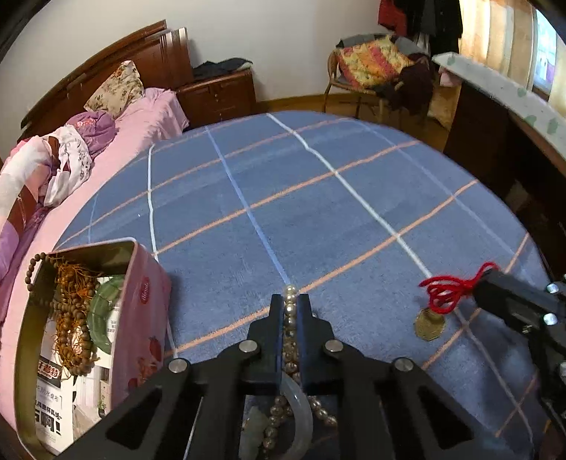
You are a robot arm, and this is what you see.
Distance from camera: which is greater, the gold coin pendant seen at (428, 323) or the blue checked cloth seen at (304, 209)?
The blue checked cloth.
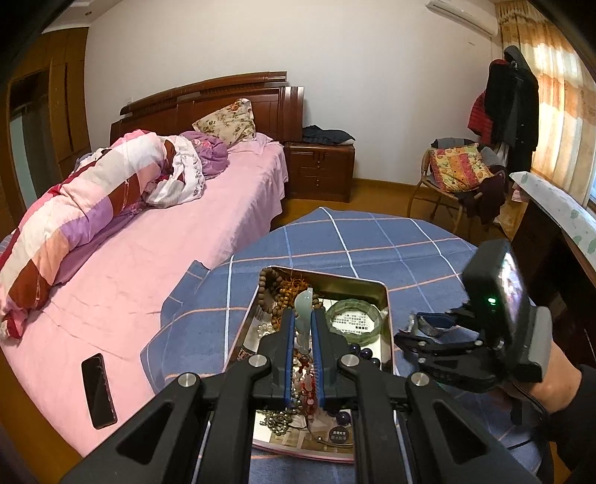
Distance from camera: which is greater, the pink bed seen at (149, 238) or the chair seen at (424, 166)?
The chair.
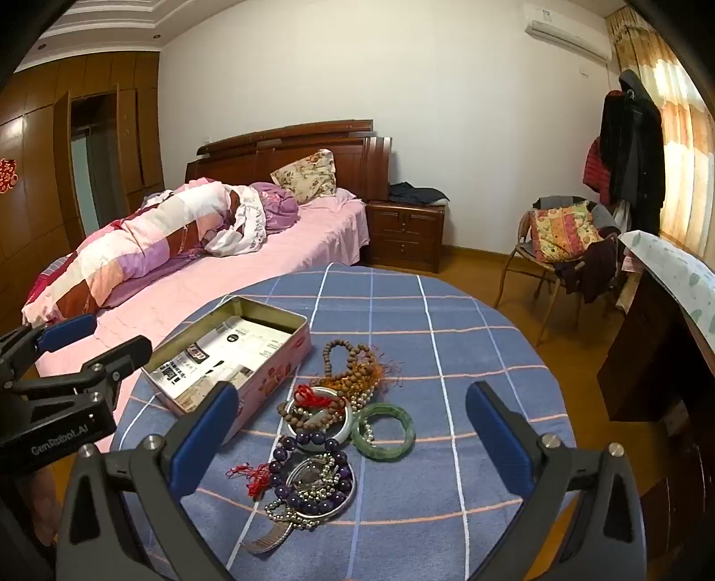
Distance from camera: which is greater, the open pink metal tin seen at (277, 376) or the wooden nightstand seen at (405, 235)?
The wooden nightstand.
